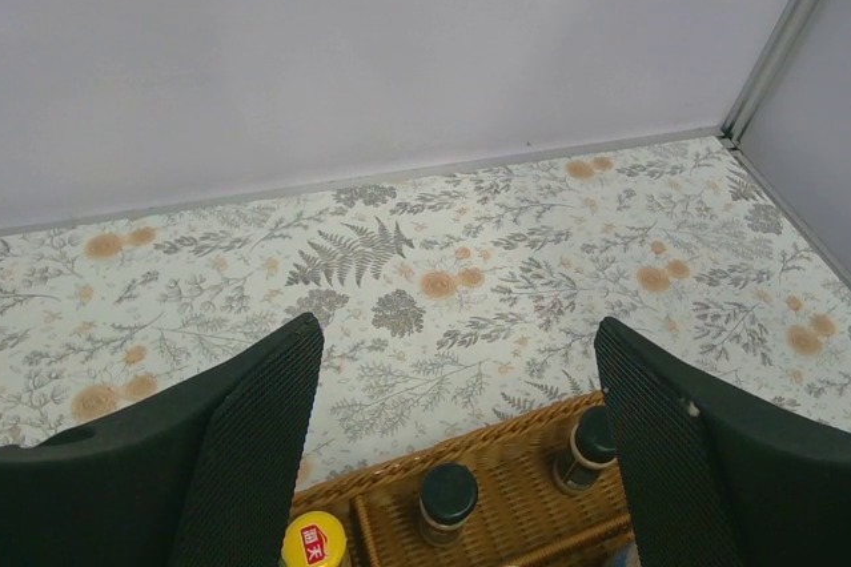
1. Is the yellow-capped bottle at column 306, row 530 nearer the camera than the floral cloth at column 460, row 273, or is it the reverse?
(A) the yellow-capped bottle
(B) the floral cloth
A
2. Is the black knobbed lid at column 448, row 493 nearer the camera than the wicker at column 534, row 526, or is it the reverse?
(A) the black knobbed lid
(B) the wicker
A
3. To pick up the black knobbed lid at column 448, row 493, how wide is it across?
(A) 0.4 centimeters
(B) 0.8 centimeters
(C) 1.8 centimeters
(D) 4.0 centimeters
D
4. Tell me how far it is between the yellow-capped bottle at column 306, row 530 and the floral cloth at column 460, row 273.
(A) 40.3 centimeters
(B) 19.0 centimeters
A
